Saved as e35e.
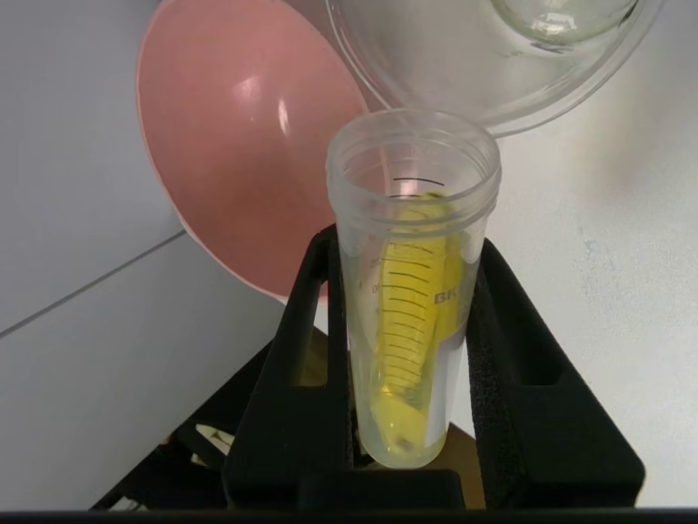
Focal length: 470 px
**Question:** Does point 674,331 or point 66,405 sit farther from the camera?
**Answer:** point 66,405

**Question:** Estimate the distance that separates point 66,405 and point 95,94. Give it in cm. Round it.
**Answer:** approx. 29 cm

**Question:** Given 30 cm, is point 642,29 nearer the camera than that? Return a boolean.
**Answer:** true

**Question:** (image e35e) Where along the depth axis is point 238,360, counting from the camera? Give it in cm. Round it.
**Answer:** approx. 76 cm

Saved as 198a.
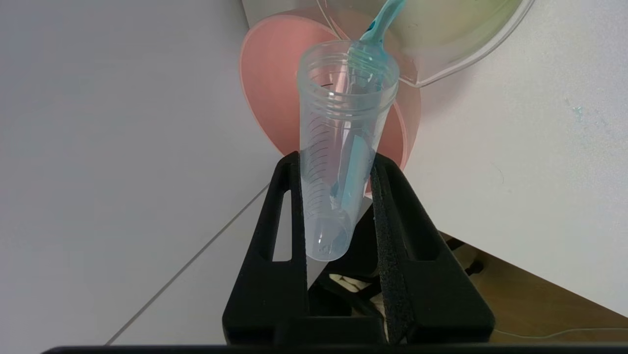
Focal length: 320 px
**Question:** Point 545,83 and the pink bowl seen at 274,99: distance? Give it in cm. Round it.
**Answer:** approx. 20 cm

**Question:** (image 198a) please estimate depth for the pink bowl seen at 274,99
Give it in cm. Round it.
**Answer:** approx. 29 cm

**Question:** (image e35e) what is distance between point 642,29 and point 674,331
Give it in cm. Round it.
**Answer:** approx. 14 cm

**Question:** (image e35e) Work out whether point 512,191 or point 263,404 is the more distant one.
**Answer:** point 512,191

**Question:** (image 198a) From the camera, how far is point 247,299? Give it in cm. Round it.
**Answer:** approx. 7 cm

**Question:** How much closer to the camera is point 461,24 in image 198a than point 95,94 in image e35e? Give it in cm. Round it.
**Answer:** 8 cm

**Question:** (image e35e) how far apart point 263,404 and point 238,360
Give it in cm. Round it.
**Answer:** approx. 72 cm

